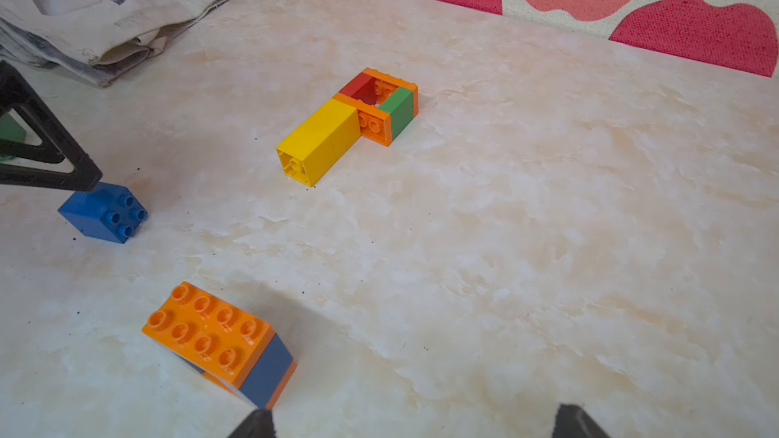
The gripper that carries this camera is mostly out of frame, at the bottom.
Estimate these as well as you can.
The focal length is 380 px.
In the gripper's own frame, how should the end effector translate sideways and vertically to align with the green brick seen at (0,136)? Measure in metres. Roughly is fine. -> 0.21 metres to the left, then 0.03 metres up
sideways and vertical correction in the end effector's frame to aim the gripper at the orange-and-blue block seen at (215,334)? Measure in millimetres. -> 106 millimetres to the left, then 59 millimetres down
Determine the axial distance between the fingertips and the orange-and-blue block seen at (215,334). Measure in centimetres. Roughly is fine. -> 9 centimetres
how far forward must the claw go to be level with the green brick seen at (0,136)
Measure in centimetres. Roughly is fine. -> 13 centimetres
